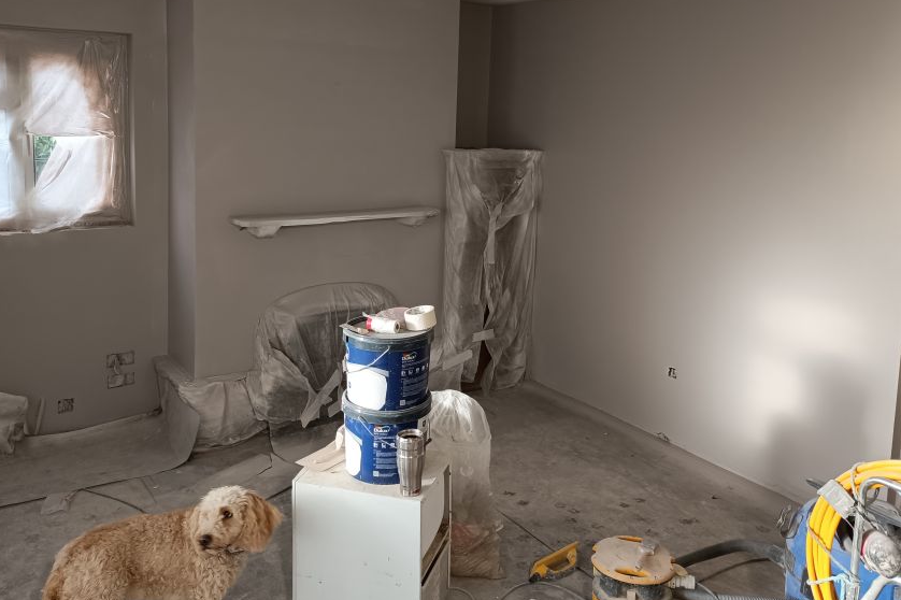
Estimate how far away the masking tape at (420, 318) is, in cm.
250.3
